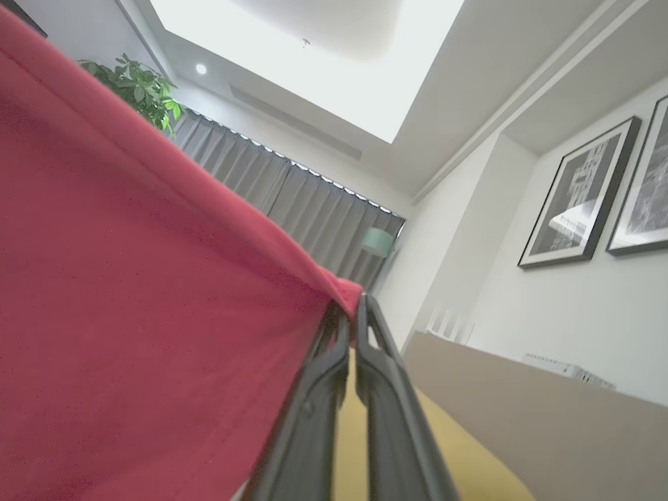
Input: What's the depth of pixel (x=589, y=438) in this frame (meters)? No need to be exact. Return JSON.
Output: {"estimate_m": 0.55}
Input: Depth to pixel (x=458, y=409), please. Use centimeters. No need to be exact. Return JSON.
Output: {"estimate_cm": 101}
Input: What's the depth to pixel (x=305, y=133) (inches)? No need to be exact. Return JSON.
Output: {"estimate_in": 154}
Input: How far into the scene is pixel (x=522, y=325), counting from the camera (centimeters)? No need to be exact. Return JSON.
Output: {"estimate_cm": 136}
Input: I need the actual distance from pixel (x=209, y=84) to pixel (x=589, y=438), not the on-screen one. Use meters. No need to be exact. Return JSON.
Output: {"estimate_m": 4.41}
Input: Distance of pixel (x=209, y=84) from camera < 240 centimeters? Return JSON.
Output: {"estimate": false}
